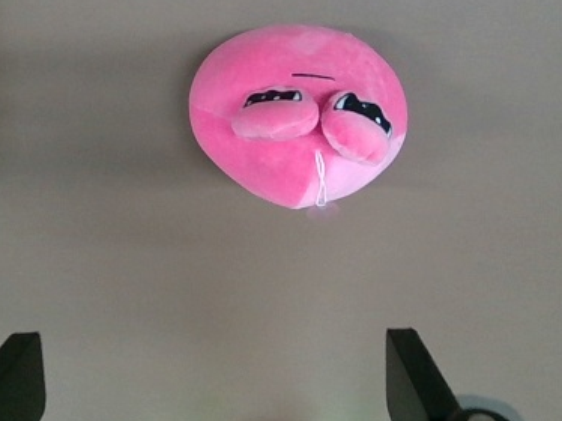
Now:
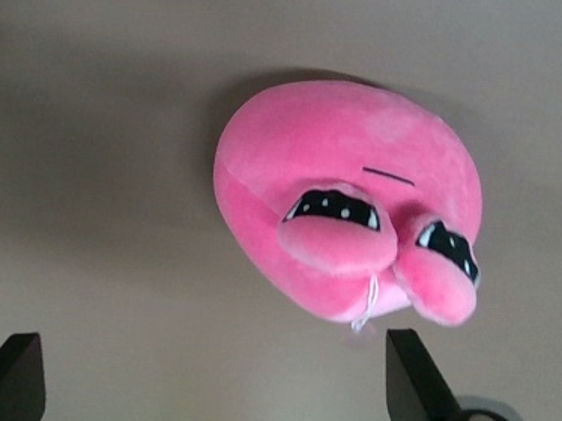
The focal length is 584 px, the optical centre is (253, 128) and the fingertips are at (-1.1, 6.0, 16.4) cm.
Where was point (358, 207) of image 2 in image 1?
[287, 94]
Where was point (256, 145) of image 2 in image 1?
[212, 80]
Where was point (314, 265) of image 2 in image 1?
[258, 133]
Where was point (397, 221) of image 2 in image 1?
[320, 100]
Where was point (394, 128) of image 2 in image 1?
[312, 44]
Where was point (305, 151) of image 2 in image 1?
[247, 73]
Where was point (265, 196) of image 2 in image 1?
[223, 113]
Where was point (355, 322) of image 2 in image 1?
[318, 200]
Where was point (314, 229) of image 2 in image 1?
[253, 110]
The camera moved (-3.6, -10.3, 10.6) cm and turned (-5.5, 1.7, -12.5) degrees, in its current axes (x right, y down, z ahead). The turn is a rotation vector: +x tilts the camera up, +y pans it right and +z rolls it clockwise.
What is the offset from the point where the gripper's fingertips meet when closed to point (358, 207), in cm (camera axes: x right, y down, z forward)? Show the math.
Match in image 1: (287, 94)
Lens distortion: small
Corrected for the turn = (287, 94) rotated by (5.5, -1.7, 12.5) degrees = (283, 44)
Disparity in y = 44 - 207 = -163 px
Pixels from centre = 44 - 128 = -84 px
Depth = (focal length * move down - pixels from centre * move ahead) / disparity = (584 * (-10.3) - (-84) * 10.6) / (-163) = (-6015.2 - (-890.4)) / (-163) = -5124.8 / (-163) = 31.4 cm
Right of the camera = (x - centre x) * depth / focal length = (358 - 253) * 31.4 / 584 = 5.6 cm
Down from the camera = (y - centre y) * depth / focal length = (207 - 128) * 31.4 / 584 = 4.2 cm
From the fingertips = (right, down, depth) - fingertips = (5.6, 4.2, 31.4) - (-1.1, 6.0, 16.4) = (6.7, -1.8, 15.0) cm
Between the fingers? no
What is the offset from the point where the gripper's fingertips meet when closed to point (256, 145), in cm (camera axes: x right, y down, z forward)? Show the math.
Match in image 1: (212, 80)
Lens distortion: small
Corrected for the turn = (212, 80) rotated by (5.5, -1.7, 12.5) degrees = (212, 13)
Disparity in y = 13 - 145 = -132 px
Pixels from centre = 13 - 128 = -115 px
Depth = (focal length * move down - pixels from centre * move ahead) / disparity = (584 * (-10.3) - (-115) * 10.6) / (-132) = (-6015.2 - (-1219)) / (-132) = -4796.2 / (-132) = 36.3 cm
Right of the camera = (x - centre x) * depth / focal length = (256 - 253) * 36.3 / 584 = 0.2 cm
Down from the camera = (y - centre y) * depth / focal length = (145 - 128) * 36.3 / 584 = 1.1 cm
From the fingertips = (right, down, depth) - fingertips = (0.2, 1.1, 36.3) - (-1.1, 6.0, 16.4) = (1.3, -4.9, 19.9) cm
Between the fingers? no
